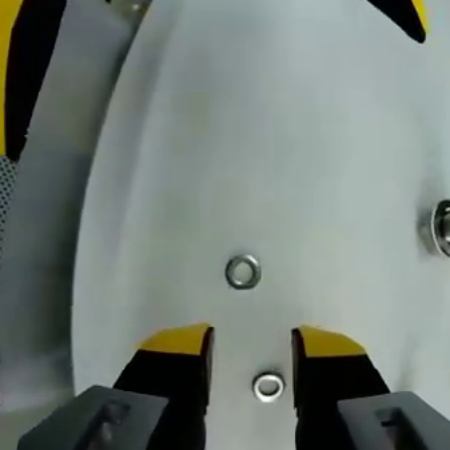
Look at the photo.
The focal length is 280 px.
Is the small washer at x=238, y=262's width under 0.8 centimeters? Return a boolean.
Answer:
False
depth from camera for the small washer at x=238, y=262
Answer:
Roughly 15.5 centimeters from the viewpoint.
